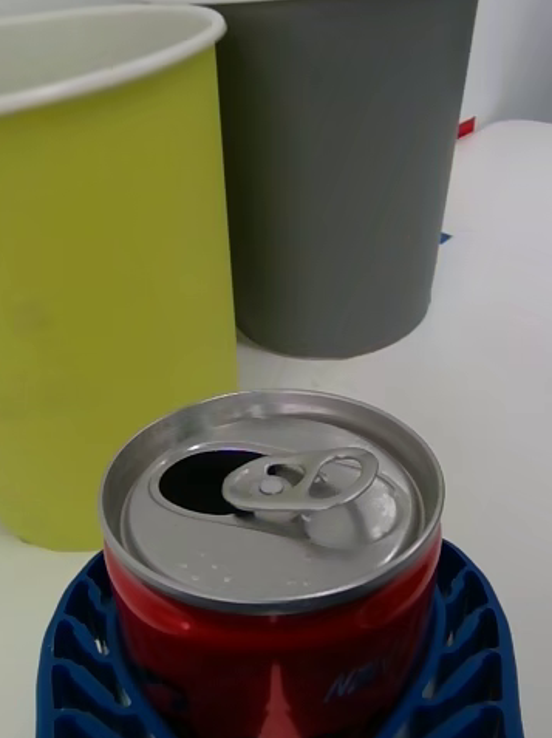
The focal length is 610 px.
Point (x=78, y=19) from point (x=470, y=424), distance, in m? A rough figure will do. About 0.32m
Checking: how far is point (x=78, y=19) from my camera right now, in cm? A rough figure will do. About 31cm
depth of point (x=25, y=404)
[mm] About 251mm
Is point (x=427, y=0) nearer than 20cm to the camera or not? Nope
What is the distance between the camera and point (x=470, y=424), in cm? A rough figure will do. About 36cm
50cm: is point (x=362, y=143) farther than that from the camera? Nope
